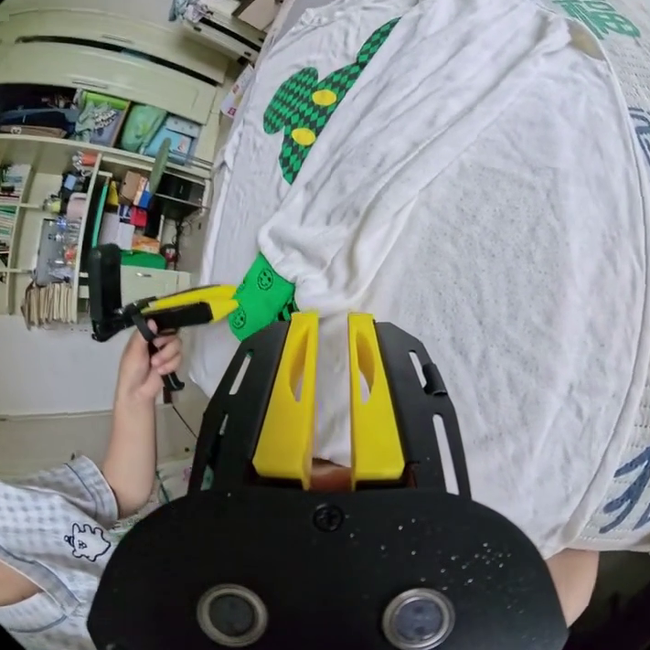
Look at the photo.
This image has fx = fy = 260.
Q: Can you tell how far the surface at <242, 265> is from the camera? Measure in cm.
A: The depth is 36cm.
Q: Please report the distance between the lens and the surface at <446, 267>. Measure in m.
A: 0.17m from the camera.
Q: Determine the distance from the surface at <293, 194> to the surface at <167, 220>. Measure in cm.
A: About 256cm.
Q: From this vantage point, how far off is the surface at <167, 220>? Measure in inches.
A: It's 85in away.
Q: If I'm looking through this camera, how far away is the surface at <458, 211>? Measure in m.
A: Its depth is about 0.16m.
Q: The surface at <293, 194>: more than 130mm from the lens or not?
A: Yes
